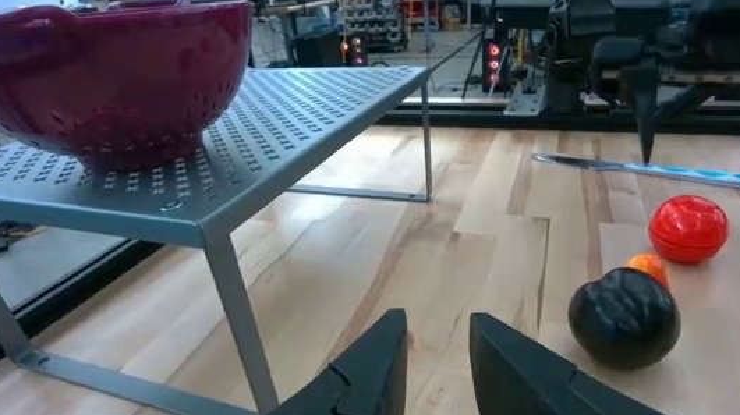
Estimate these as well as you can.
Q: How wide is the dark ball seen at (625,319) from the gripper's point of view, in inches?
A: 2.2 in
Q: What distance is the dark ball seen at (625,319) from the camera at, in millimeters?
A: 244 mm
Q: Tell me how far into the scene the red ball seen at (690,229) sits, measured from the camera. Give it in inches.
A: 13.3 in
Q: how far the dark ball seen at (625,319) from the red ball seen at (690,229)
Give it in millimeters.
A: 147 mm
